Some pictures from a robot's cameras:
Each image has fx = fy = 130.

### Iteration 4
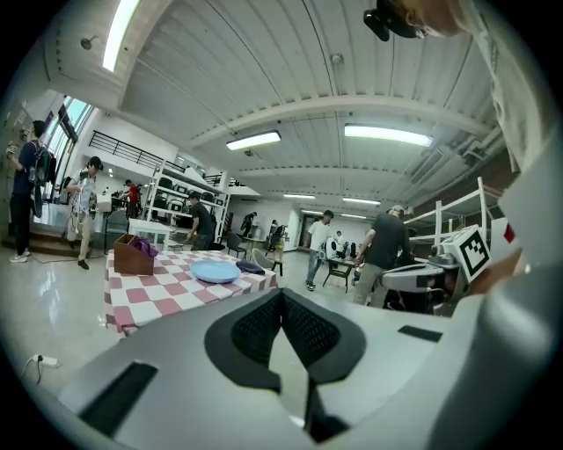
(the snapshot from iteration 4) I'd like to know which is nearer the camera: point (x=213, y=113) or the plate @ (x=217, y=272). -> The plate @ (x=217, y=272).

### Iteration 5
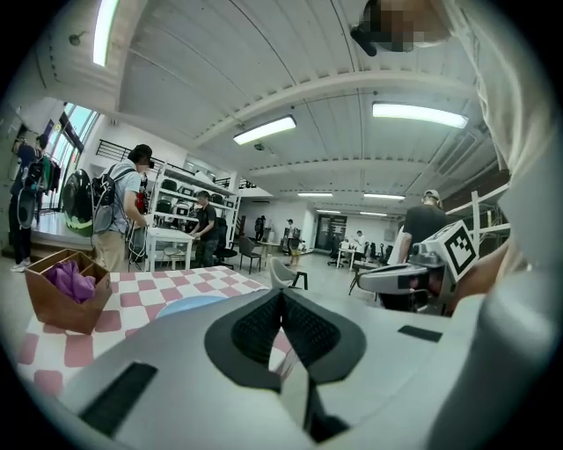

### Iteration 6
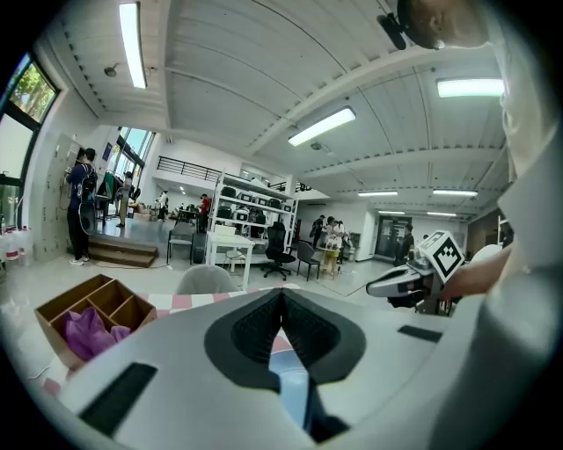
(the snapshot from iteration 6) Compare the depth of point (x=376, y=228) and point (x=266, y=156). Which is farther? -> Point (x=376, y=228).
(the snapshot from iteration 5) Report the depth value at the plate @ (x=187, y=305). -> ~0.30m.
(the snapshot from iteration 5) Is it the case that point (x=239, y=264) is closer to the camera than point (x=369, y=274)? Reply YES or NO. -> NO.
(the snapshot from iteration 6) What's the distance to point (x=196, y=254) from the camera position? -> ~2.50m.
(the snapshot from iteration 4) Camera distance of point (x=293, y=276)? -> ~3.40m.
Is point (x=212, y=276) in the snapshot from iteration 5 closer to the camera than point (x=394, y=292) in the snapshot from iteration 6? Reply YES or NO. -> NO.
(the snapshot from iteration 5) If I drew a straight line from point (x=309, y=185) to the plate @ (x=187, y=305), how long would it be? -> ~4.81m.
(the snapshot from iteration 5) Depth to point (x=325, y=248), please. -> ~5.81m.
